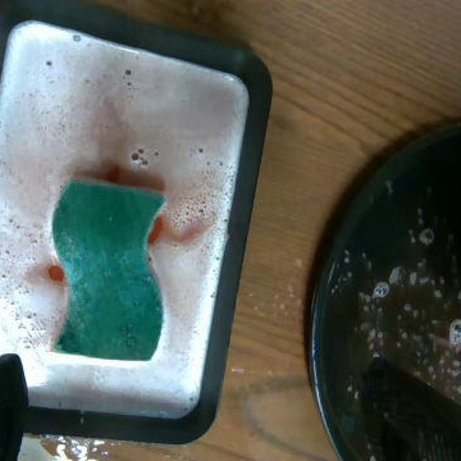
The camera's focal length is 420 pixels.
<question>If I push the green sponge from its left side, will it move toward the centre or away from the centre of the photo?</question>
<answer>toward the centre</answer>
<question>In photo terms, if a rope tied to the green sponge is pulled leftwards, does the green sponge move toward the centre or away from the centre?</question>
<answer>away from the centre</answer>
